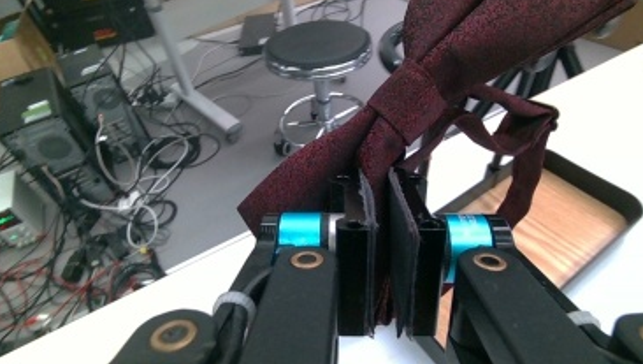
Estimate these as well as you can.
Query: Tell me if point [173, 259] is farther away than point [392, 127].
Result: Yes.
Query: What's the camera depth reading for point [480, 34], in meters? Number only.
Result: 0.091
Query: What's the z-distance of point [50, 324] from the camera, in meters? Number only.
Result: 1.044
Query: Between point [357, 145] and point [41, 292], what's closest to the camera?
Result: point [357, 145]
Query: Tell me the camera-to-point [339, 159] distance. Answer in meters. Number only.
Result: 0.110
